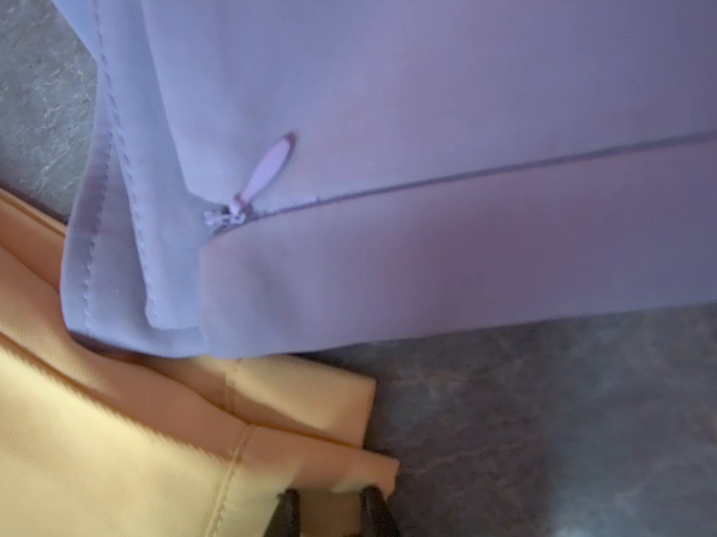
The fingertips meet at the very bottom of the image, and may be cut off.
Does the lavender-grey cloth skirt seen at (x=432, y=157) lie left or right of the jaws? right
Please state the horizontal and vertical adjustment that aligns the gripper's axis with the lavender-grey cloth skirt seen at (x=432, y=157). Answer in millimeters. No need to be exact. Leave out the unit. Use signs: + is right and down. [21, -80]
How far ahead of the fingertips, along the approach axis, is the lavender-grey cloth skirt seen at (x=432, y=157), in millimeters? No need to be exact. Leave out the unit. 16
